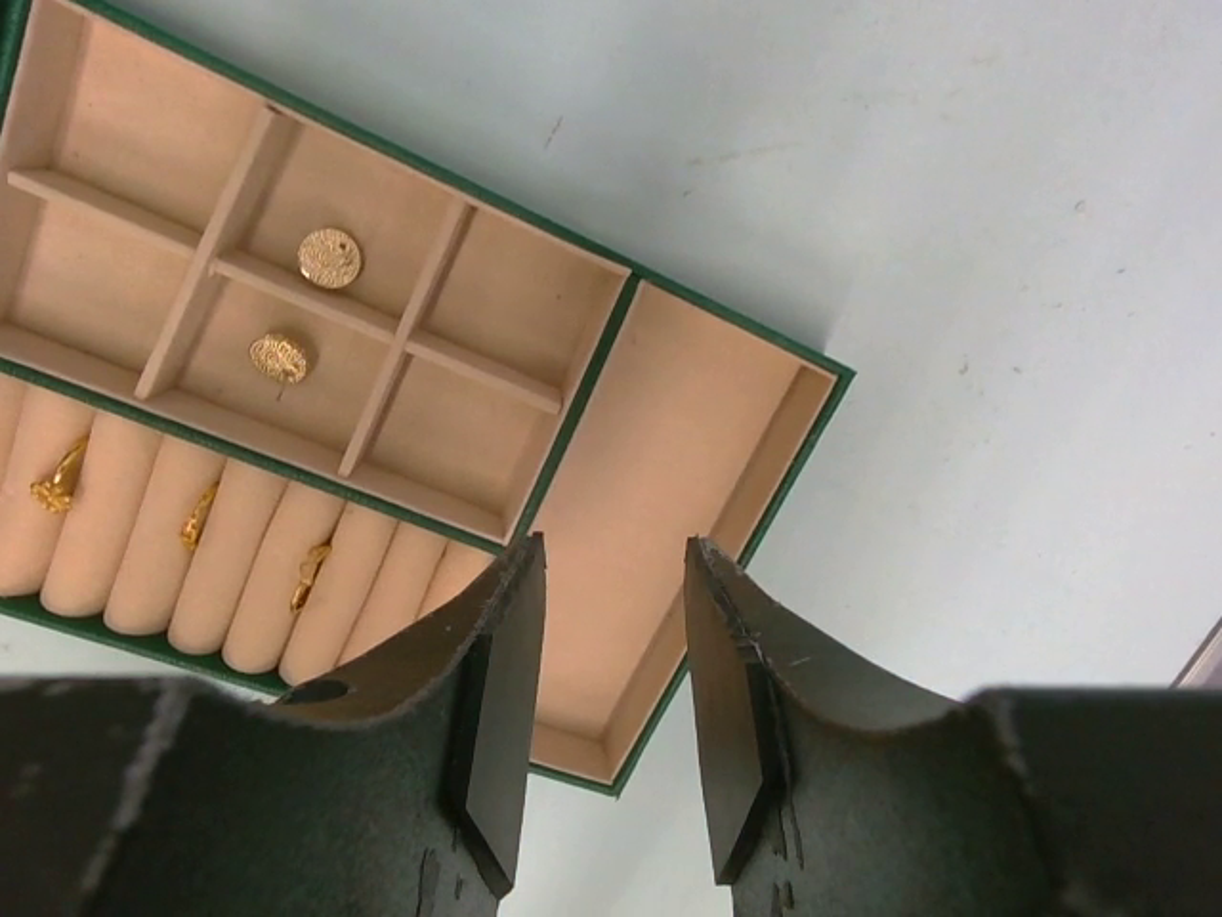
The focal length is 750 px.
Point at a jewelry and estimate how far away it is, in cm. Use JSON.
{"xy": [329, 258], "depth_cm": 19.4}
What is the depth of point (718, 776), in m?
0.096
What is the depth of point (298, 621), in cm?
21.6
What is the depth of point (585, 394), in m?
0.201
